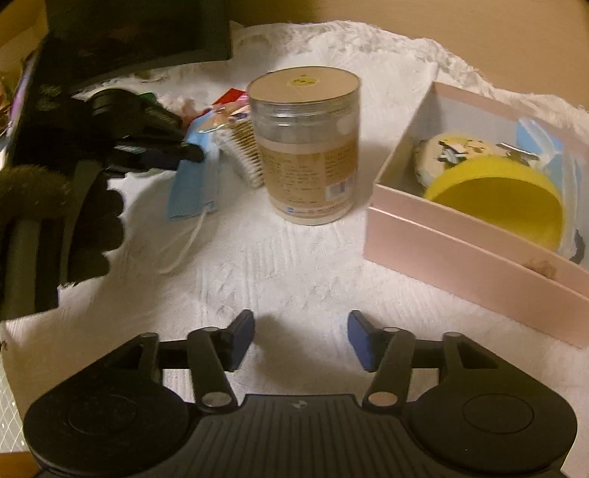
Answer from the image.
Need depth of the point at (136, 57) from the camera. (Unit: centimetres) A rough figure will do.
34 centimetres.

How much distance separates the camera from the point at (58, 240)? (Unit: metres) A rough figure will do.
0.12 metres.

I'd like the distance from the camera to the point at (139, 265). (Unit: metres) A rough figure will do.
0.19 metres.

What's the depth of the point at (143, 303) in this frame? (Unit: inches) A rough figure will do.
7 inches.

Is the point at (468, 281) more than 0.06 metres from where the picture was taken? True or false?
True.

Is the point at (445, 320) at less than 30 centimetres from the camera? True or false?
True.

